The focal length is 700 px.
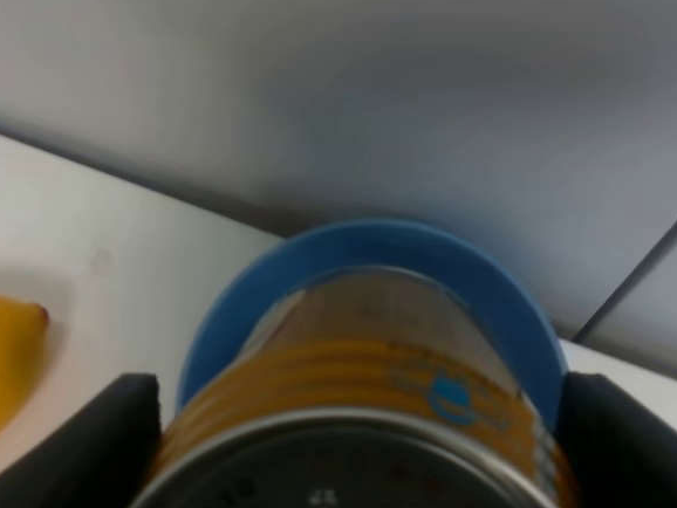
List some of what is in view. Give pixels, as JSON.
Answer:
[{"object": "can", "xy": [367, 376]}]

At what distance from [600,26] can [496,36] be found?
2.3cm

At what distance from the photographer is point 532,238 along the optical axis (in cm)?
23.2

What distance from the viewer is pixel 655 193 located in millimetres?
185

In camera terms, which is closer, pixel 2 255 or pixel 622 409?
pixel 622 409

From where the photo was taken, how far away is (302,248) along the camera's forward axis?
213mm

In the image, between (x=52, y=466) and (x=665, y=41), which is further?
(x=665, y=41)

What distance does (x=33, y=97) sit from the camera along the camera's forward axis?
296 millimetres

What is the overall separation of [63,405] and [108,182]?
0.314ft

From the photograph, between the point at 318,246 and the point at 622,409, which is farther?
the point at 318,246

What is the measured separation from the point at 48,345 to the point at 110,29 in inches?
5.01

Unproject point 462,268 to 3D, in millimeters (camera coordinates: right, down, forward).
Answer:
(39, 5, 222)

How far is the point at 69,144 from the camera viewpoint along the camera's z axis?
32.4 centimetres

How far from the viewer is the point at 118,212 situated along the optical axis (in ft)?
0.98

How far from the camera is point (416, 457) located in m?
0.08

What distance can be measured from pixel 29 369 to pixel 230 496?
19.9 cm

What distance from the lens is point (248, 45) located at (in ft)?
0.66

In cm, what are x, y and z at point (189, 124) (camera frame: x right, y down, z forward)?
(-5.5, -4.8, 26.0)
